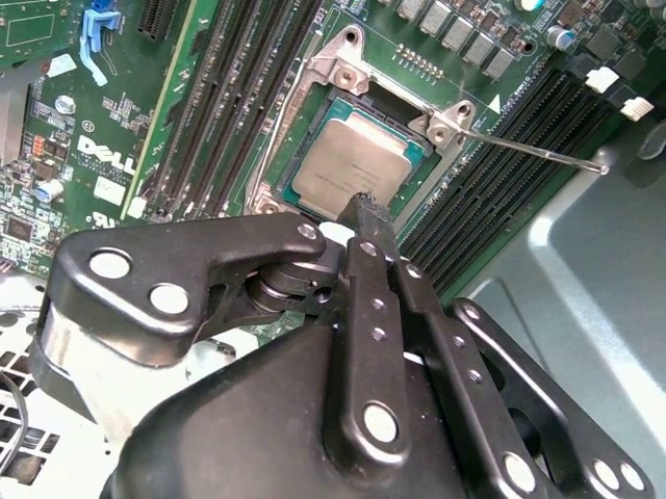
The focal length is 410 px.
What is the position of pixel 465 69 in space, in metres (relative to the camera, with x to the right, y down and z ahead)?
(0.054, -0.071, 0.165)

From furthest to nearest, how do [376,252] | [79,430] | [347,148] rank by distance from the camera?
[79,430] → [347,148] → [376,252]

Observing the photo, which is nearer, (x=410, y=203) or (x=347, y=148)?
(x=347, y=148)

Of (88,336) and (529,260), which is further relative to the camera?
(529,260)

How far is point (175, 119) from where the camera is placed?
0.170 meters

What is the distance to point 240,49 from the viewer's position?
0.521 feet

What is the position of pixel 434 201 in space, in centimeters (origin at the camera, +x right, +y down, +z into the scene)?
(4.9, -2.1, 19.7)

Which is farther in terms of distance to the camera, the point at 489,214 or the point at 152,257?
the point at 489,214

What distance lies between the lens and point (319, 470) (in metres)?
0.060

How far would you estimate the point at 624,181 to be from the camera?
0.171 meters

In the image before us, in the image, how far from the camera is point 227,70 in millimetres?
162

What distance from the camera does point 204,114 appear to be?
0.565ft

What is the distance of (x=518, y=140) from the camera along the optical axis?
17.7cm

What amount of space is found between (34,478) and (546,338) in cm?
26.0

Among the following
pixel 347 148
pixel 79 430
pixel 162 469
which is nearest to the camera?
pixel 162 469

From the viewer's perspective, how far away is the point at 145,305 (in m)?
0.066

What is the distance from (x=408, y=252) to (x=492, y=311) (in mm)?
51

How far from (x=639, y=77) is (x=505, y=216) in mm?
76

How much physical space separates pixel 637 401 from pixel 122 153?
220 mm

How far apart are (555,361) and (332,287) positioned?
0.104m

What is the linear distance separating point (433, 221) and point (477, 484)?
5.73 inches

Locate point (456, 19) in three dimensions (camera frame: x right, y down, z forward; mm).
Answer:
(45, -83, 149)

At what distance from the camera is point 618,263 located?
15.8cm
